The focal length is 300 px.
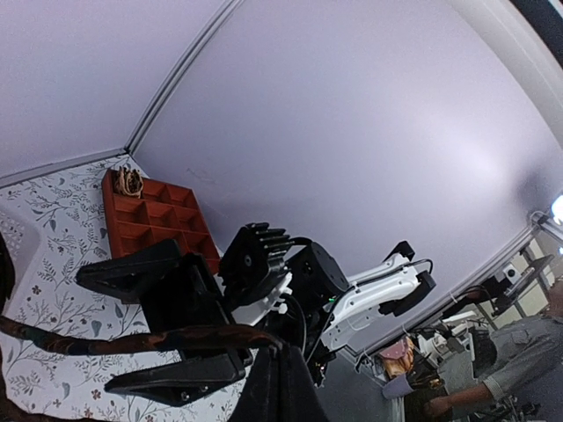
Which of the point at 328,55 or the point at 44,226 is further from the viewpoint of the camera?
the point at 328,55

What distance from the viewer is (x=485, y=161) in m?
0.661

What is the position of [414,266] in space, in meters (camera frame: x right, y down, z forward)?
(0.214, 0.094, 0.433)

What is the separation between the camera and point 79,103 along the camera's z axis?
0.536 meters

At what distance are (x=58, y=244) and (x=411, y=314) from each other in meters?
0.947

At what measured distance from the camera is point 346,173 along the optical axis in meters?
0.760

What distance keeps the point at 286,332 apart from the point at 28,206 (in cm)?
55.8

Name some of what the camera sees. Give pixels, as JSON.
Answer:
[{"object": "tie", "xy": [133, 338]}]

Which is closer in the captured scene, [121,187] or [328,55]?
[121,187]

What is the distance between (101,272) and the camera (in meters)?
0.169

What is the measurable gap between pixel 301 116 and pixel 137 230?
1.594ft

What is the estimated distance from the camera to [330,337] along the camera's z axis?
58.3cm

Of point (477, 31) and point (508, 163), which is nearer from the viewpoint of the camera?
point (477, 31)

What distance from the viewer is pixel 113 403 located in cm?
35.3

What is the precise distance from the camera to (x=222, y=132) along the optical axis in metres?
0.805

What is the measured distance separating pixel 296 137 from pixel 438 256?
1.696 feet

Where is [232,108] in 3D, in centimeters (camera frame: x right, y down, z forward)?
(-12.5, -26.6, 77.8)

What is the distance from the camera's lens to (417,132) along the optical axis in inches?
27.04
